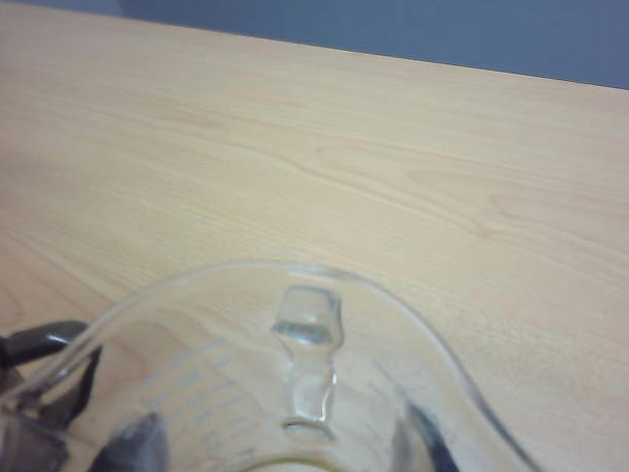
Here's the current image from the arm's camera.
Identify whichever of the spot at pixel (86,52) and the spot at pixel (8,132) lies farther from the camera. The spot at pixel (86,52)
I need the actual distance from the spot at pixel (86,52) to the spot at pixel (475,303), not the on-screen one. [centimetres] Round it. Roughly 48 cm
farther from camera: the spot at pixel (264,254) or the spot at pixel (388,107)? The spot at pixel (388,107)
